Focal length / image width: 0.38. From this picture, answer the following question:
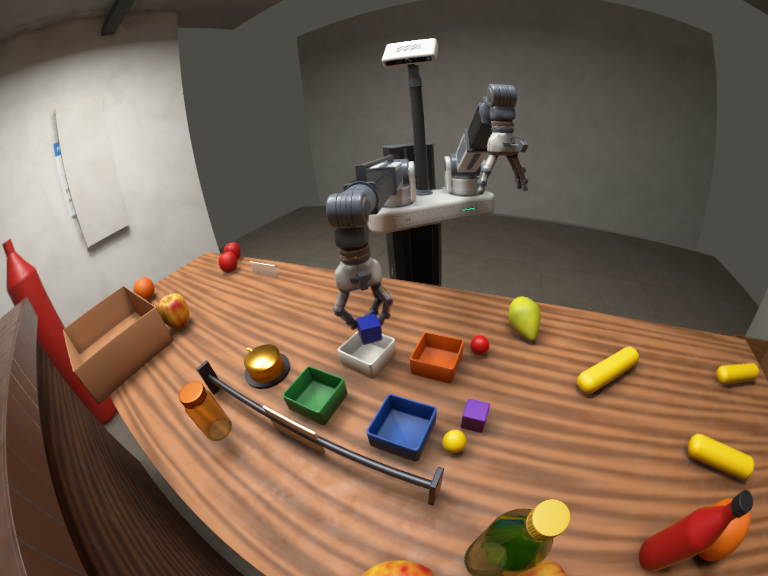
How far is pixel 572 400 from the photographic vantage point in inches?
20.08

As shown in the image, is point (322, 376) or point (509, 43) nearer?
point (322, 376)

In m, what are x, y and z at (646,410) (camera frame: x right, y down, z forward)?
(0.579, 0.270, 0.428)

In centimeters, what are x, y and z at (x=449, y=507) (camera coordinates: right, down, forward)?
(10.5, 35.3, 37.6)

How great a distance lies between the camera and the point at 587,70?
8.542 ft

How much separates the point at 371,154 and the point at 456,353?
15.914 ft

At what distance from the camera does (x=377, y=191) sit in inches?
23.59

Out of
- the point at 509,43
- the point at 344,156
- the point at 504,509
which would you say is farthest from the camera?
the point at 344,156

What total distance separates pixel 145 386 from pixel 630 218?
17.740 feet

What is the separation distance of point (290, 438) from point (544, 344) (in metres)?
0.635

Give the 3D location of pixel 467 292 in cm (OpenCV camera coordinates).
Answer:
(26.5, 1.4, 91.3)

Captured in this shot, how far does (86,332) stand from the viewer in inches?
30.40

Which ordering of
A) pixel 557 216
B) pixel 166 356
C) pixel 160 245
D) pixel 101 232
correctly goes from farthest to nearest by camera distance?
pixel 557 216 > pixel 160 245 > pixel 101 232 > pixel 166 356

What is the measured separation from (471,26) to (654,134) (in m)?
3.089

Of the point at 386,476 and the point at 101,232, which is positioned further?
the point at 101,232

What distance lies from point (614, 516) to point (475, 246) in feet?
10.785

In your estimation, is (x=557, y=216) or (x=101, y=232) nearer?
(x=101, y=232)

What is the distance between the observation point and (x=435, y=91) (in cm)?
379.0

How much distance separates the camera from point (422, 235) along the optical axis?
1446mm

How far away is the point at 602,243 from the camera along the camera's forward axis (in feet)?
10.525

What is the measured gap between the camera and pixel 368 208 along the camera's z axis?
1.676ft

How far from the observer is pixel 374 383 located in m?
0.634

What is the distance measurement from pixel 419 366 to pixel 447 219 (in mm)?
742
